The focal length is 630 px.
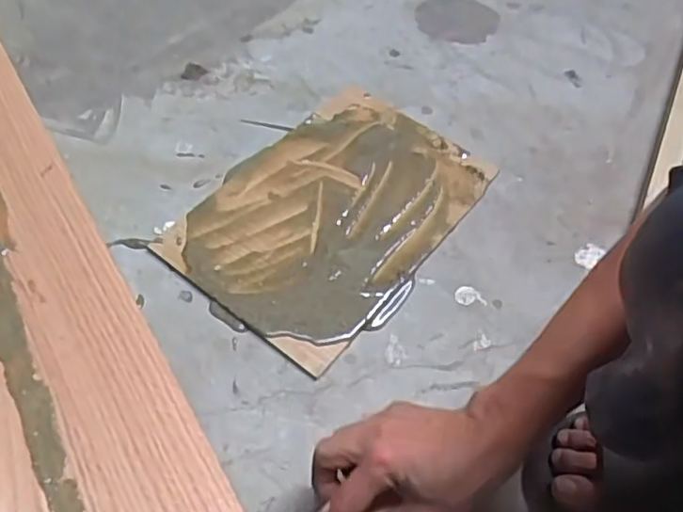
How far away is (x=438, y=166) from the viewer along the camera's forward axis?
73.4 cm

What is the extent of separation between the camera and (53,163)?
64.2 cm

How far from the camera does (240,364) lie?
1.933ft

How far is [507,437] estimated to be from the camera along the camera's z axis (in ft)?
1.342

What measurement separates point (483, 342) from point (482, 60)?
1.438 feet

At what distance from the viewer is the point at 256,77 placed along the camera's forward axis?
0.822 m

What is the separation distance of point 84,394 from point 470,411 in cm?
30.4

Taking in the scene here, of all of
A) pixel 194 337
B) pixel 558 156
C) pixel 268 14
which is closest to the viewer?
pixel 194 337

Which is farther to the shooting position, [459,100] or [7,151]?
[459,100]

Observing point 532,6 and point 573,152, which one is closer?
point 573,152

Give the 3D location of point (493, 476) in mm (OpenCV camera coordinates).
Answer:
(97, 141, 405)

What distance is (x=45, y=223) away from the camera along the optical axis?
0.603 meters

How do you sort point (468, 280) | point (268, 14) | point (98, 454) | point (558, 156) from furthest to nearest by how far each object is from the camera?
point (268, 14), point (558, 156), point (468, 280), point (98, 454)

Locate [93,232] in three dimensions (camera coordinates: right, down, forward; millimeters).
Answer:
(-233, -23, 597)

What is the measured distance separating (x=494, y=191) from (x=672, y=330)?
49.4cm

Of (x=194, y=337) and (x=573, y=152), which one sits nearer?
(x=194, y=337)

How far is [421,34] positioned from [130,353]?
0.617 meters

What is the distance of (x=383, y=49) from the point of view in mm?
869

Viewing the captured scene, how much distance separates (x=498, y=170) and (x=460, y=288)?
17.3 cm

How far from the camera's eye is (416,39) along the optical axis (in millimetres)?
897

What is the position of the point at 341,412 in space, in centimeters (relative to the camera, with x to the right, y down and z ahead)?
(0.0, 14.0, 56.5)

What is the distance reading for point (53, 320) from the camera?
0.545 meters

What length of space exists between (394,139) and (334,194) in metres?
0.109
